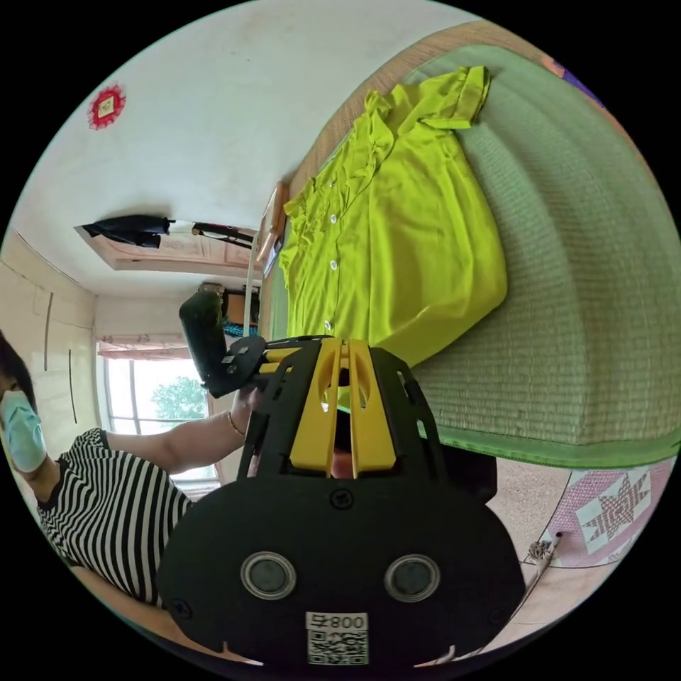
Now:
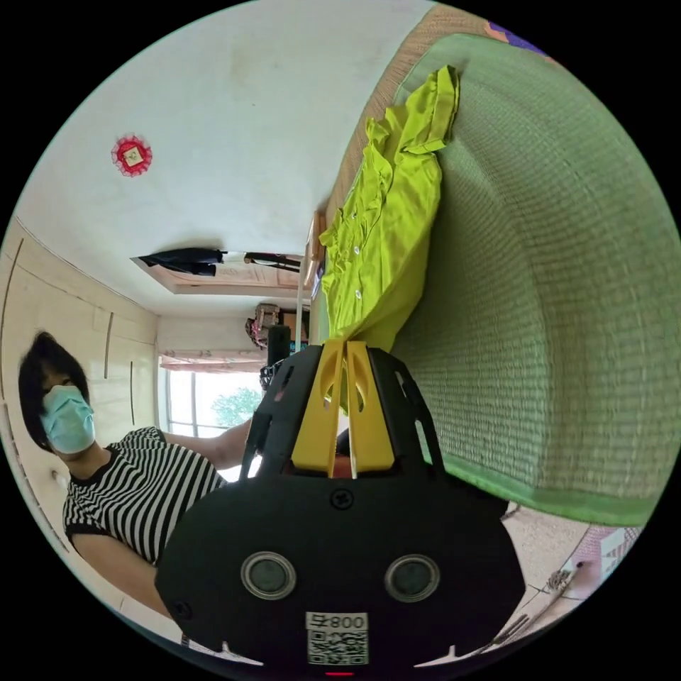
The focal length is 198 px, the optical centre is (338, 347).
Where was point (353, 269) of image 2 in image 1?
[326, 239]
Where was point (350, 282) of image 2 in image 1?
[320, 254]
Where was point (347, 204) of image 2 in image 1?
[323, 173]
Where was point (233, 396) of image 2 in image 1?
[173, 386]
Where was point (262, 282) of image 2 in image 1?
[208, 258]
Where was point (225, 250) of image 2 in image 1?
[173, 218]
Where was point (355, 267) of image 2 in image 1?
[329, 236]
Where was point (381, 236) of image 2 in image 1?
[370, 203]
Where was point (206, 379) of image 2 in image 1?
[145, 368]
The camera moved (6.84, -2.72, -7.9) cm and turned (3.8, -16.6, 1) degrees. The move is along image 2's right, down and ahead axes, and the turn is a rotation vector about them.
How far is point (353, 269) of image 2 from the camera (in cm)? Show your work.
Same point in image 1: (326, 239)
Lens distortion: too large to triangulate
Depth by eye ≈ 62.9 cm
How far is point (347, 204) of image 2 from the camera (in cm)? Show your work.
Same point in image 1: (323, 173)
Lens distortion: too large to triangulate
Depth by eye ≈ 68.4 cm
